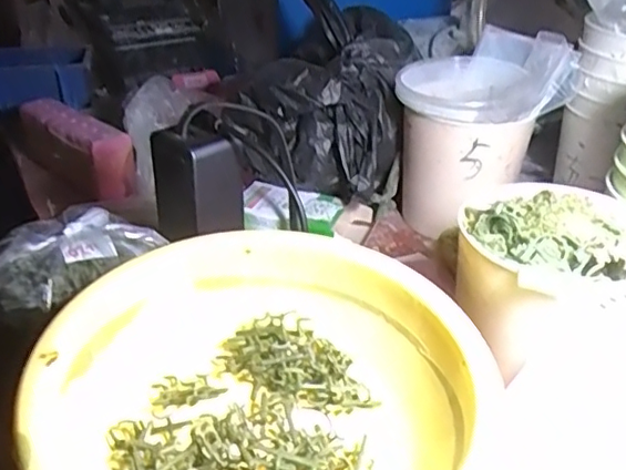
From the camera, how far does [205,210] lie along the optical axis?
1.529ft

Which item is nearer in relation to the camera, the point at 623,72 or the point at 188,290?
the point at 188,290

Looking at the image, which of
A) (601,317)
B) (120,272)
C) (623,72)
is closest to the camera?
(601,317)

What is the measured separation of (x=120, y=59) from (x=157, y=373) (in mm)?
617

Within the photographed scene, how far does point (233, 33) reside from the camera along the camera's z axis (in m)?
0.89

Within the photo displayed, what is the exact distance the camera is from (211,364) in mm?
412

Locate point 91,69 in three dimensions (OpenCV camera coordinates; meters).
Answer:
(-0.316, -0.236, 0.890)

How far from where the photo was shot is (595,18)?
51.2cm

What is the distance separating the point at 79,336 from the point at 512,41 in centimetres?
44.8

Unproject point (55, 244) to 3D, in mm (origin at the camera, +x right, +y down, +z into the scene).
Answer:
(-179, 7, 434)

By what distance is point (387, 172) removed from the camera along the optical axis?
613 millimetres

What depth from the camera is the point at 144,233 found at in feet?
1.57

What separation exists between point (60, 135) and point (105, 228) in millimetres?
271

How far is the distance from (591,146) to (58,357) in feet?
1.47

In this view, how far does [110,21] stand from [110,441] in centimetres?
66.7

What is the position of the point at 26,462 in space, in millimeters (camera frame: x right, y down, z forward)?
(-120, 95, 261)

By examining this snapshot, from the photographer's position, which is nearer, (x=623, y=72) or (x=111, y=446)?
(x=111, y=446)

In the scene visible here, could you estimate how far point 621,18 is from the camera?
1.618ft

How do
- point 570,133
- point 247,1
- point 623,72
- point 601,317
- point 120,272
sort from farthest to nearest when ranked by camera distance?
point 247,1 → point 570,133 → point 623,72 → point 120,272 → point 601,317

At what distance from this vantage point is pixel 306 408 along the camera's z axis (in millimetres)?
386

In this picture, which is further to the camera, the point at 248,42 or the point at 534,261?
the point at 248,42

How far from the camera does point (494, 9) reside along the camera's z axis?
109.4 cm

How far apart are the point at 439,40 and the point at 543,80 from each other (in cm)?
24.7
